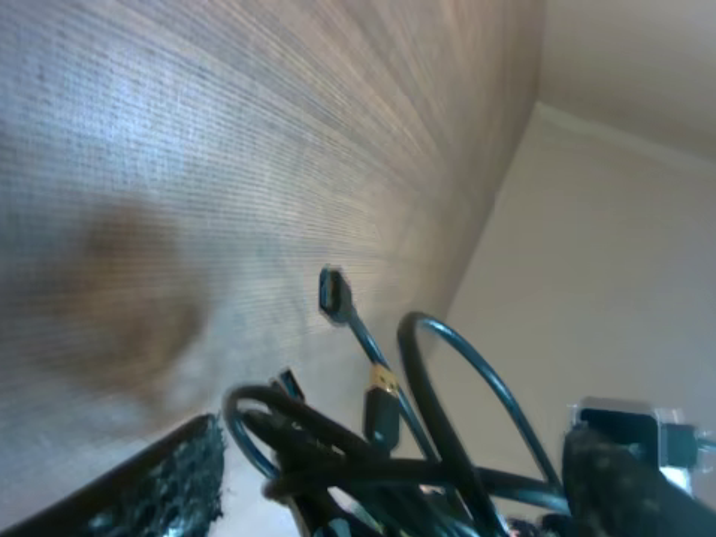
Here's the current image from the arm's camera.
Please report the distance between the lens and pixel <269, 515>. 37.5 cm
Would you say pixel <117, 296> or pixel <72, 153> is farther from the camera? Pixel <117, 296>
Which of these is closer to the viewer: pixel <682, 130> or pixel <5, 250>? Pixel <5, 250>
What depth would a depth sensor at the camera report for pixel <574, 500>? 8.5 cm
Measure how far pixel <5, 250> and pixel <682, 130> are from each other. 92.2 cm
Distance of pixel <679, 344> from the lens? 81.6 cm
